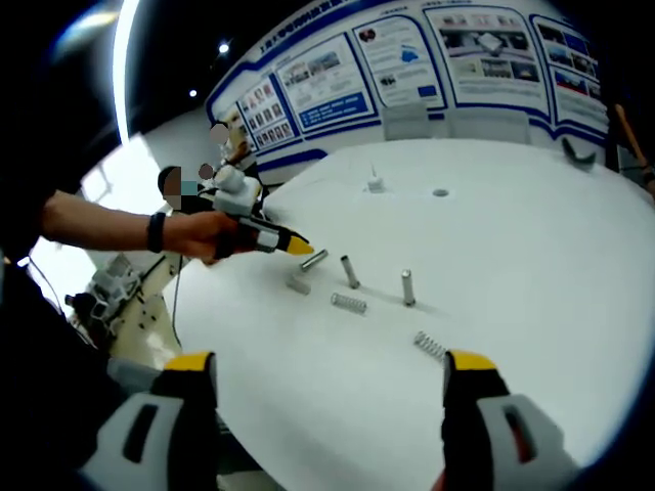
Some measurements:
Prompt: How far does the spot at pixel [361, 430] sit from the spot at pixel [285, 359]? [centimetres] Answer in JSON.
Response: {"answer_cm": 14.0}

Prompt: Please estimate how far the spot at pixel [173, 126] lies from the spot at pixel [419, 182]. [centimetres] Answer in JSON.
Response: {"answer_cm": 487.1}

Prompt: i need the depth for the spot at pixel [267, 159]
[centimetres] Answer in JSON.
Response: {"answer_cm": 342.7}

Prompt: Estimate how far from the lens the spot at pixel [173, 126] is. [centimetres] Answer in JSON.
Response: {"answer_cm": 293.3}

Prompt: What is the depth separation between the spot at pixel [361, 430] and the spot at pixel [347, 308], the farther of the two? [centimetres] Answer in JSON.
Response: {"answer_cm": 13.5}

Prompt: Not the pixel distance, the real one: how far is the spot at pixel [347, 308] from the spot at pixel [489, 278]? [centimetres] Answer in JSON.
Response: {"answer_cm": 21.1}

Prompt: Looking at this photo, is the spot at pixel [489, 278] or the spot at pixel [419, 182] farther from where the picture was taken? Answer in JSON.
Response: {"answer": "spot at pixel [419, 182]"}

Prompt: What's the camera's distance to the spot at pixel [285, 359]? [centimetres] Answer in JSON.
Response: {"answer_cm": 26.1}

